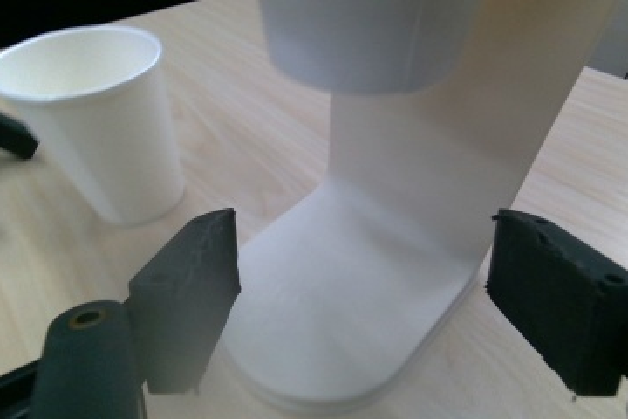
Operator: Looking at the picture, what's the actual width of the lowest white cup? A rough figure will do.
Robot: 7cm
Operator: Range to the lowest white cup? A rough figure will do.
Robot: 21cm
